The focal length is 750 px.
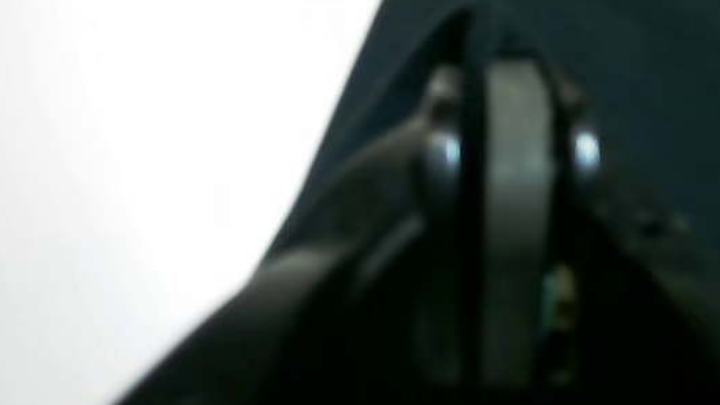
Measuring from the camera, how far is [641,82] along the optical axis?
0.23m

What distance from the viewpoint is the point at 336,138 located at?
212 millimetres

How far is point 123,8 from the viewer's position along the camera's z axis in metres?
0.22

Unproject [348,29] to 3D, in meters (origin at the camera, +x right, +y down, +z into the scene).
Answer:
(-0.003, -0.052, 0.225)

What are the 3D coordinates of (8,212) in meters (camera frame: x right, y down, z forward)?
(-0.085, 0.002, 0.201)

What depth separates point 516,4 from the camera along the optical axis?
0.23 meters

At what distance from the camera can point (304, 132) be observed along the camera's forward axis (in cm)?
21.3

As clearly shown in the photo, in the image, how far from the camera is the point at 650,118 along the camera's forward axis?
22.2 cm

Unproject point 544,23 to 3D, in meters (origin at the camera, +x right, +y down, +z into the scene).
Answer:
(0.060, -0.058, 0.232)

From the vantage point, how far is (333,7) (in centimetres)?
22.8

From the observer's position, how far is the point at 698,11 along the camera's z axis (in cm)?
23.9

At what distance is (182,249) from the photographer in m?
0.20
